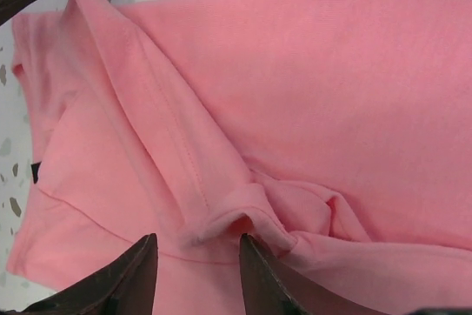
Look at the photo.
Q: Compared with the jaws, is the pink cloth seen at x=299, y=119 on the left or the right?
A: right
Q: How far forward must the end effector still travel before its fingertips draw level with the pink cloth? A rough figure will do. Write numbers in words.
A: four centimetres
